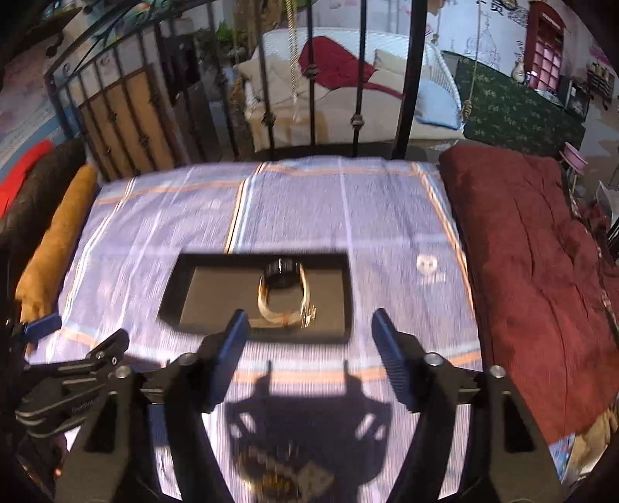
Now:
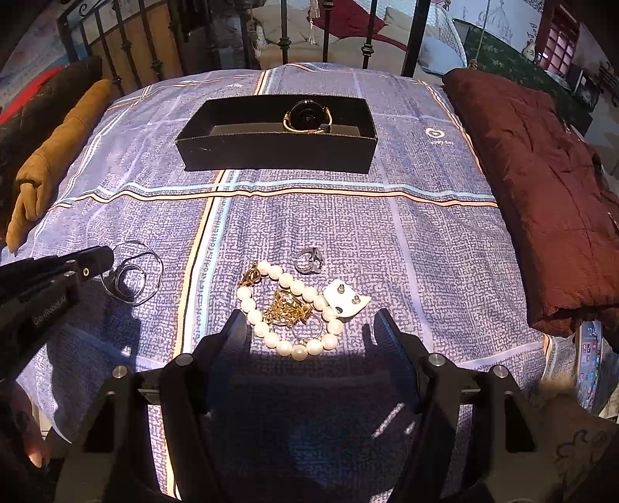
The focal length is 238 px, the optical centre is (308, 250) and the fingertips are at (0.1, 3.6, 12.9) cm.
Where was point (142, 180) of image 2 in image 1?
[135, 342]
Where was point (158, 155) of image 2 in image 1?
[145, 307]
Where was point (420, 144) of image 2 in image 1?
[408, 288]
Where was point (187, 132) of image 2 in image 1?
[165, 304]
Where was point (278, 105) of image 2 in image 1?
[252, 267]
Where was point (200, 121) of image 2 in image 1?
[176, 294]
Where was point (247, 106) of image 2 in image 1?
[220, 266]
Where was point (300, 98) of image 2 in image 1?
[275, 258]
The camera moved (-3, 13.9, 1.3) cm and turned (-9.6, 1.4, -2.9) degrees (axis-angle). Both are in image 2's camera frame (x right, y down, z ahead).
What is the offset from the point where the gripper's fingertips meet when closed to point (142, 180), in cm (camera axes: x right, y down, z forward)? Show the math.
Match in image 1: (135, 342)
Lens distortion: too large to triangulate
Estimated depth ≈ 21.3 cm
Right of the camera ≈ -18.8 cm
Down from the camera ≈ -7.8 cm
From the fingertips = (right, down, depth) - fingertips = (-18.8, -7.8, 21.3) - (0.1, 3.6, 12.9) = (-18.9, -11.4, 8.4) cm
Between the fingers? no
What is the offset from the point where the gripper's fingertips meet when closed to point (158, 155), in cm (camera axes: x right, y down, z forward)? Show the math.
Match in image 1: (145, 307)
Lens distortion: too large to triangulate
Estimated depth ≈ 23.9 cm
Right of the camera ≈ -18.9 cm
Down from the camera ≈ -11.9 cm
From the fingertips = (right, down, depth) - fingertips = (-18.9, -11.9, 23.9) - (0.1, 3.6, 12.9) = (-19.0, -15.5, 11.0) cm
Between the fingers? no
